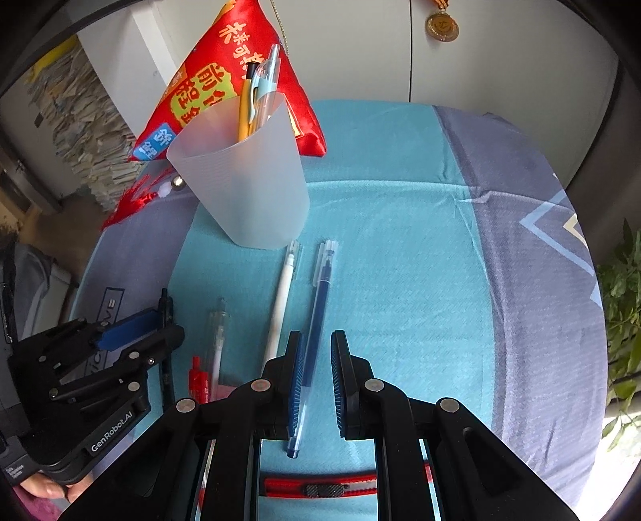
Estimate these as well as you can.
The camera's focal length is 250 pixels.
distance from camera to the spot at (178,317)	17 cm.
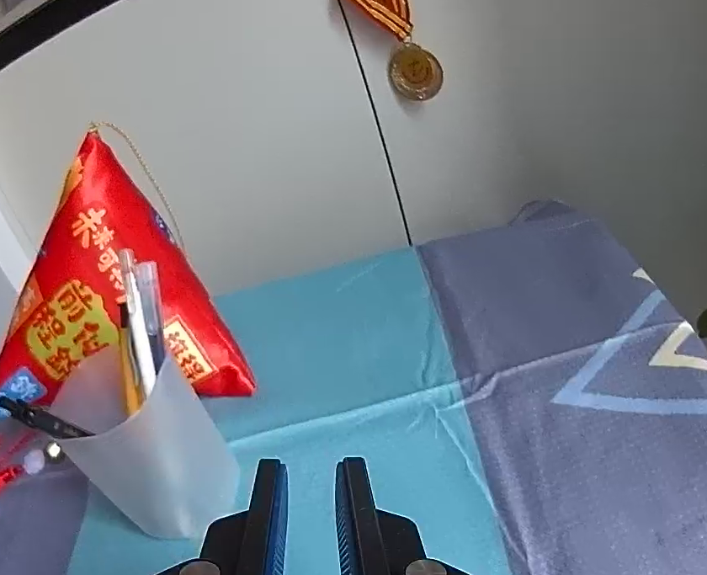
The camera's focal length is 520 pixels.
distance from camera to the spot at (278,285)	45 cm.
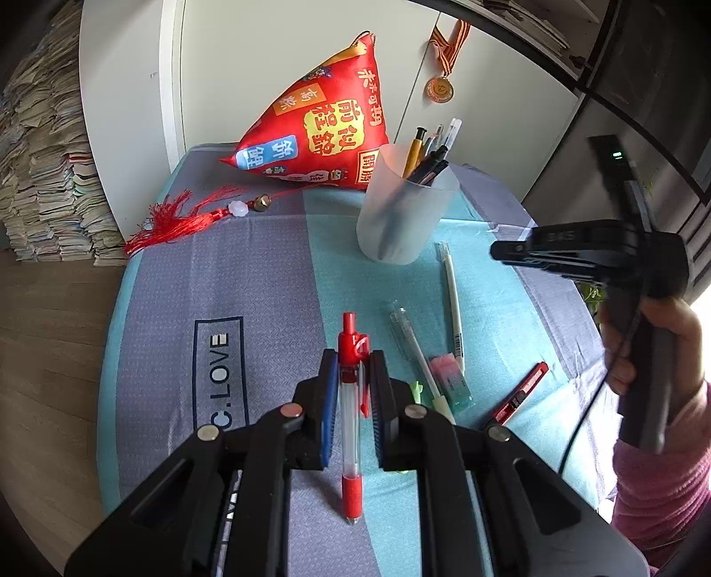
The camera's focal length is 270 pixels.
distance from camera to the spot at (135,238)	20 cm.
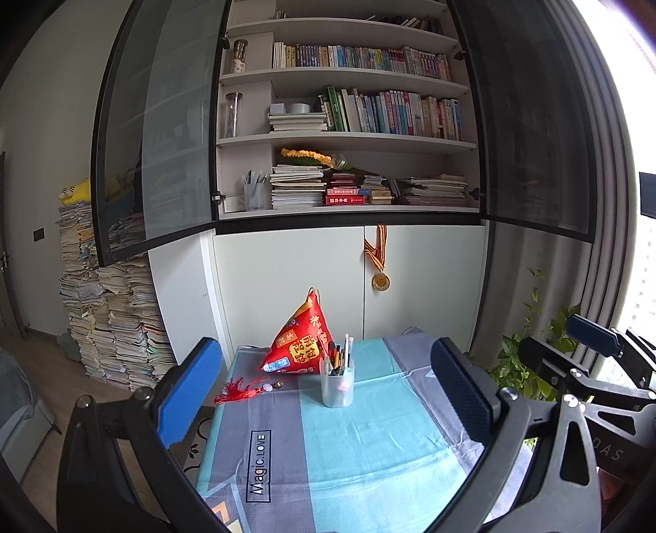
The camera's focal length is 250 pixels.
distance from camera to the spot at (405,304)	93 cm.
